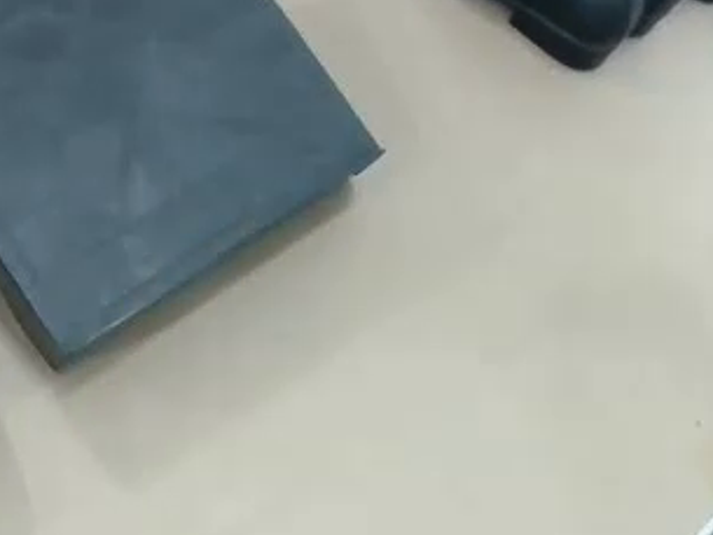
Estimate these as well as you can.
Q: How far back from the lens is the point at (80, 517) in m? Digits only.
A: 0.427
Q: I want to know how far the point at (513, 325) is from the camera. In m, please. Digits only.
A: 0.527
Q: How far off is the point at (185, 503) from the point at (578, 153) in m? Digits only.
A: 0.364
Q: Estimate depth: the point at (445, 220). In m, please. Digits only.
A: 0.547
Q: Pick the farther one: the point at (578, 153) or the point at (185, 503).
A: point at (578, 153)
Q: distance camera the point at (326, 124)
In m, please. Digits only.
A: 0.479
